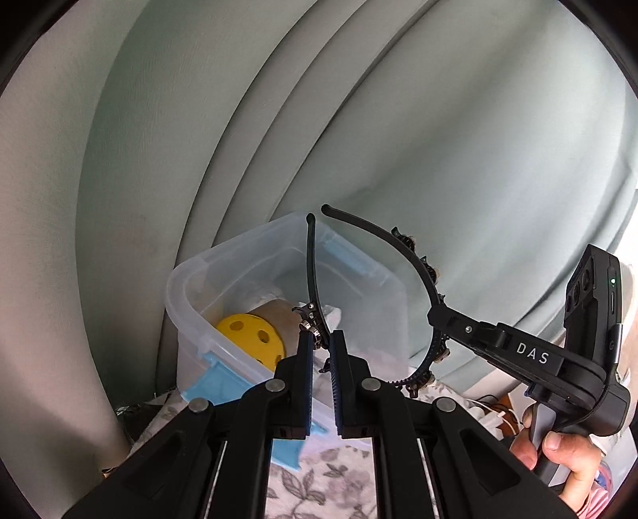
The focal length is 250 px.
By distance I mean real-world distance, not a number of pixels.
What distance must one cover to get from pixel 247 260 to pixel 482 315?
0.410 meters

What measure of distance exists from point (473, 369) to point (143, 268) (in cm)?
63.3

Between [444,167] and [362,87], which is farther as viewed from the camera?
[444,167]

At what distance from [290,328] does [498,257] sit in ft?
1.155

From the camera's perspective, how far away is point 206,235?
270mm

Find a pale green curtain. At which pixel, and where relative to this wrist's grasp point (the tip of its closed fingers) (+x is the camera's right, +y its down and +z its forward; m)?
(439, 120), offset (0.182, -0.262, 0.146)

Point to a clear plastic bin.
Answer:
[191,311]

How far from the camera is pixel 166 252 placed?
0.214m

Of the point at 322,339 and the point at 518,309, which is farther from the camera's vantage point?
the point at 518,309

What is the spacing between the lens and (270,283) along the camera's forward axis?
450 millimetres

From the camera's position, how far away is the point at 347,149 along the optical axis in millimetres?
323

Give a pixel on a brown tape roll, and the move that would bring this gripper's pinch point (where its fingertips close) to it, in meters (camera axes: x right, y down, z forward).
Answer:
(275, 313), offset (-0.050, 0.014, 0.168)

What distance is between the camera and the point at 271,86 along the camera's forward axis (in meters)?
0.178

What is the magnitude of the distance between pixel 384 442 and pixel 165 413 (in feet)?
0.854

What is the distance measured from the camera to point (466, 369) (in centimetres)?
45.5

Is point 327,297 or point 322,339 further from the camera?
point 327,297

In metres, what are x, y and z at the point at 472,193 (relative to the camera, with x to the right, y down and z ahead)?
(0.234, -0.122, 0.299)

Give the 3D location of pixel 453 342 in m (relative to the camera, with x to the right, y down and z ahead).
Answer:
(0.268, 0.133, 0.414)

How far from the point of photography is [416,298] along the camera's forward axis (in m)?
0.408

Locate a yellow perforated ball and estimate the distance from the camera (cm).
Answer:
(251, 335), 24.1 cm

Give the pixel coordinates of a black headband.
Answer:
[415, 256]

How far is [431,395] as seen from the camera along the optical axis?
450 mm
